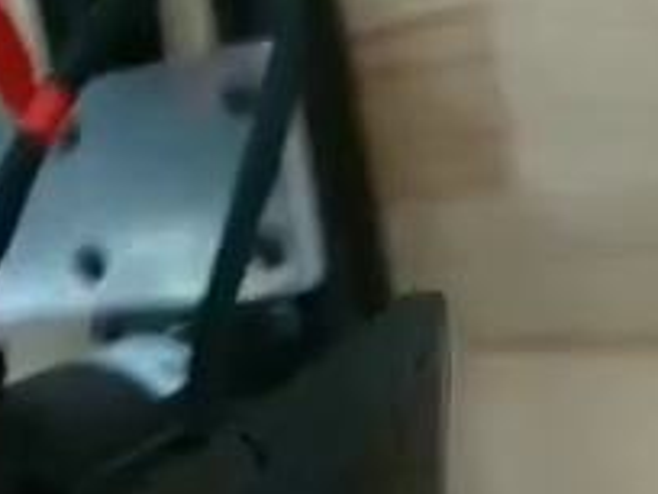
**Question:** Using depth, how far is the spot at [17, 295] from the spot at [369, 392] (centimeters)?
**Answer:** 18.8

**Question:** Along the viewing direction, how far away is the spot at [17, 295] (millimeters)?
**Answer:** 259

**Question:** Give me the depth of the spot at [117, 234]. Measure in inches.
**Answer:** 9.3

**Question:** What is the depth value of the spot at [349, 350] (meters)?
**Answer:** 0.096

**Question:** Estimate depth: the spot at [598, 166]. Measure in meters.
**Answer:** 0.192

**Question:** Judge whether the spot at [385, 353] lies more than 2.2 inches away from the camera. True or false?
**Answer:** true

